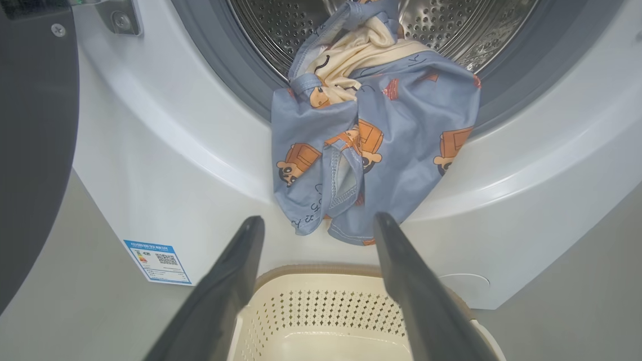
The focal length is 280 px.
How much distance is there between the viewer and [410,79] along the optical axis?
0.23 metres

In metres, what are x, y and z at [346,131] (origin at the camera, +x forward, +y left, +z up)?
(0.224, -0.021, 0.040)

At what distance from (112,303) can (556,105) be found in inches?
23.58

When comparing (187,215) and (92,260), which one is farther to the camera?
(92,260)

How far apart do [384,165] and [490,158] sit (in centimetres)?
11.1

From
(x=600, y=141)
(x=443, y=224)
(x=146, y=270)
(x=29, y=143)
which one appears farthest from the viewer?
(x=146, y=270)

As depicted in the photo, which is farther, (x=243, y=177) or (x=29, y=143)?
(x=243, y=177)

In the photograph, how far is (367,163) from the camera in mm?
222

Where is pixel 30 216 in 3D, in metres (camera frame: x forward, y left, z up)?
(0.173, 0.189, -0.024)

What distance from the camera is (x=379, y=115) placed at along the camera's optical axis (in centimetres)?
22.3

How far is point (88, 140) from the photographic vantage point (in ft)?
0.81

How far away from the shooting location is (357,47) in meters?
0.26

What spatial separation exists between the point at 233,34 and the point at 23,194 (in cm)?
17.4

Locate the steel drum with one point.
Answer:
(473,9)

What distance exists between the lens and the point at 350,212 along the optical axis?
243 mm

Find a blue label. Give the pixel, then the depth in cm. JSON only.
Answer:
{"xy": [158, 261], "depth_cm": 37.6}

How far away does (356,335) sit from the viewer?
402mm

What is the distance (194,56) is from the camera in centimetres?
20.2

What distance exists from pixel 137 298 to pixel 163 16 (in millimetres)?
415

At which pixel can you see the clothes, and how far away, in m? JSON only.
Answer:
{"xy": [372, 128], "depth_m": 0.220}

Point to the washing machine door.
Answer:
(17,144)
